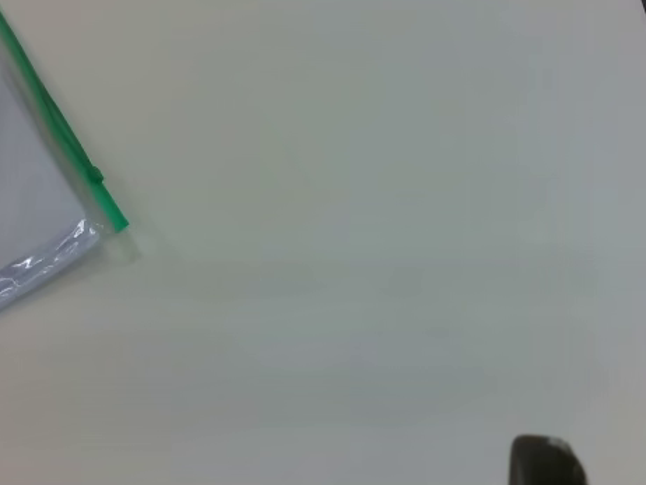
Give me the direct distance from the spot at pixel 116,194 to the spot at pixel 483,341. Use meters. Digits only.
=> 0.260
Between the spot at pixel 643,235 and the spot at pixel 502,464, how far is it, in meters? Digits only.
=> 0.189
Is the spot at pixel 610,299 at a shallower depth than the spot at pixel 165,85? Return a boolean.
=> True
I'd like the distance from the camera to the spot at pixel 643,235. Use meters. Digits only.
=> 0.559
